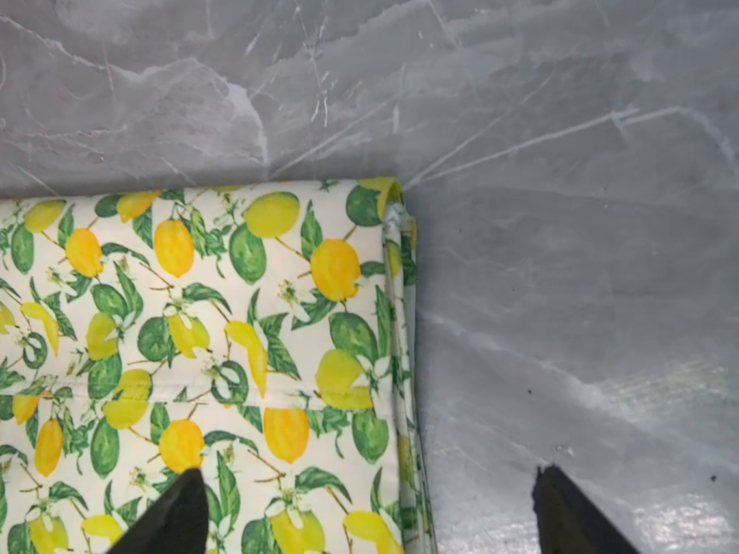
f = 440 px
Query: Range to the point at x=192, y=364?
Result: 21.1 cm
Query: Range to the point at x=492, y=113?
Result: 17.8 cm
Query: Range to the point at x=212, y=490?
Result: 20.7 cm
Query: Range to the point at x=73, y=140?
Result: 25.1 cm
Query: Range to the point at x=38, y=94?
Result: 26.0 cm
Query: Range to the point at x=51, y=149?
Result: 25.6 cm
